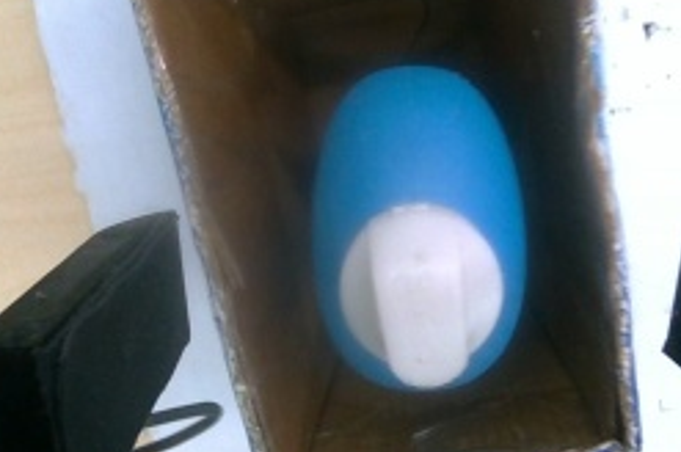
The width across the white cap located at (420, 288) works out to 3.2cm.
